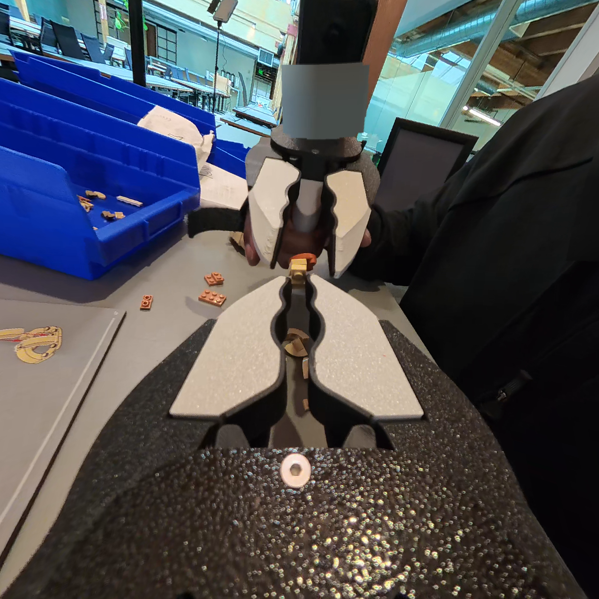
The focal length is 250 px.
Question: How far is it from point (242, 426) over to point (97, 158), in centimetres? A rough figure will do. Tell me briefly.
Answer: Estimated: 45 centimeters.

Question: Pick the farther one: point (403, 45) or point (97, 158). Tell me briefly.
Answer: Point (403, 45) is more distant.

Question: Say the depth of point (280, 16). Answer in centimetres. A rough figure will do. Tell me briefly.
Answer: 468 centimeters from the camera.

Question: How far apart, point to point, are point (218, 90) and point (403, 45), in centimetres? A rough figure will do. Tell me briefly.
Answer: About 333 centimeters apart.

Question: How much extra distance from the camera does point (584, 519) have compared with point (242, 426), in centimetres? A rough figure will do. Tell me briefly.
Answer: 9 centimeters behind.

Question: camera distance: point (551, 254) less than point (218, 90)?
Answer: Yes

Question: For the log: distance between point (551, 254) and point (584, 519), in centimetres? A rough figure will do. Tell me briefly.
Answer: Around 19 centimeters, point to point.

